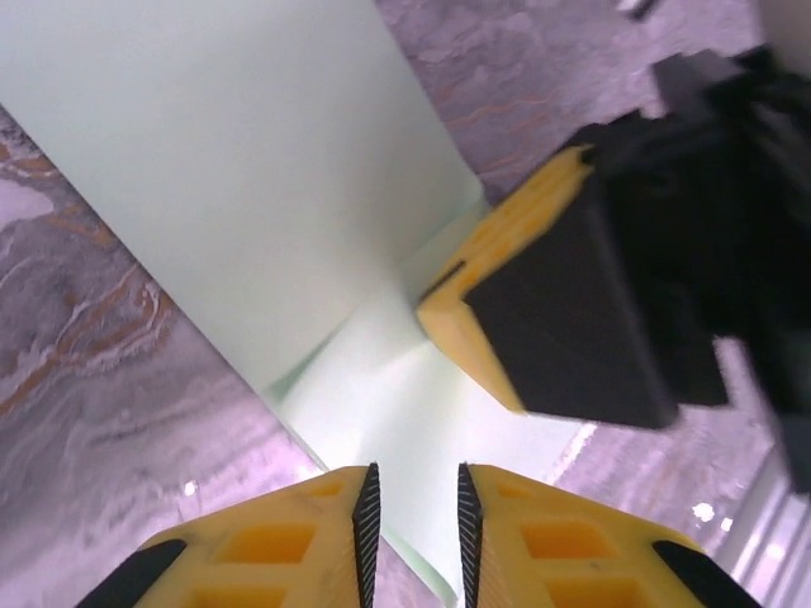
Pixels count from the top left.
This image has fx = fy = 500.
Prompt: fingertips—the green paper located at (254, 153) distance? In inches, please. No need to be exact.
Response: My estimate: 4 inches.

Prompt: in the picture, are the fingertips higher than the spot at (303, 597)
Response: Yes.

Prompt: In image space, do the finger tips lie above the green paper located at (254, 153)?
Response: No.

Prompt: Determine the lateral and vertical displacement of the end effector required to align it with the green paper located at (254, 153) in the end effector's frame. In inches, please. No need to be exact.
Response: You'd move 2 inches to the left and 2 inches up.

